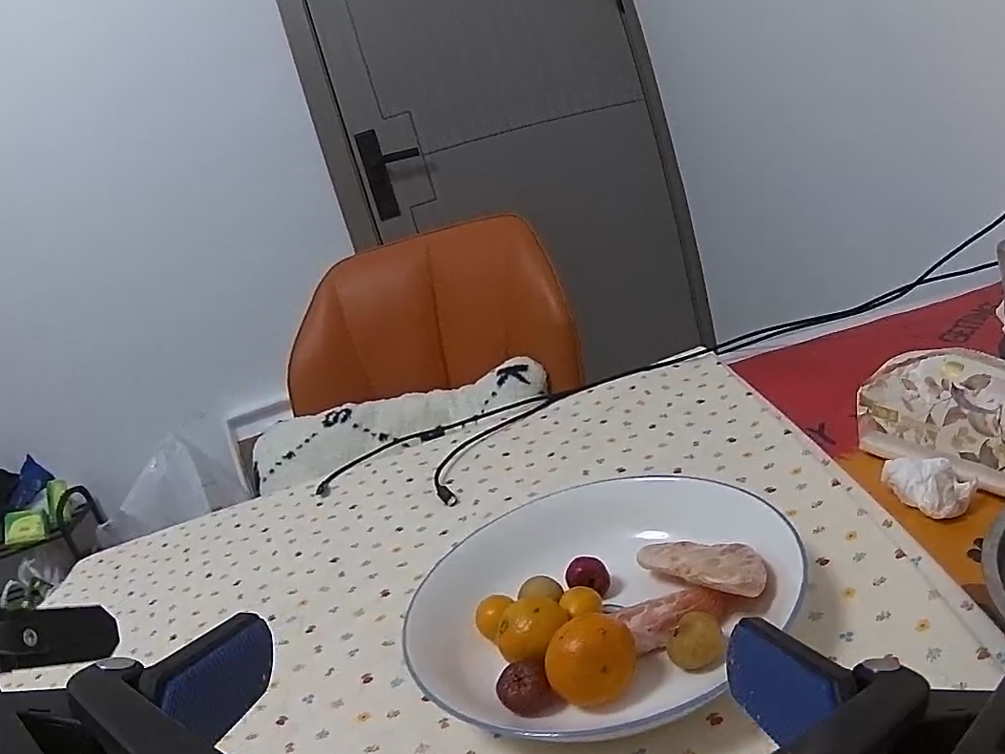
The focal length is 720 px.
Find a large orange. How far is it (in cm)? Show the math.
Position in the image: (589, 661)
Edge pixels: (564, 697), (620, 622)
Apparent span = √((620 - 564)² + (697 - 622)²) = 94 px
Physical span ≈ 4.2 cm
Distance = focal length · physical span / apparent span = 720 · 4.2 / 94 = 32.2 cm
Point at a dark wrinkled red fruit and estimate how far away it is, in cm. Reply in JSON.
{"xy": [525, 692], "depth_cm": 31.2}
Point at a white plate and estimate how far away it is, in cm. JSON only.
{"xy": [610, 519], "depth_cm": 42.3}
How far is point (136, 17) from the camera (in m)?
1.430
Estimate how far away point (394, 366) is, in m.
1.095
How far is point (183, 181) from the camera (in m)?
1.620
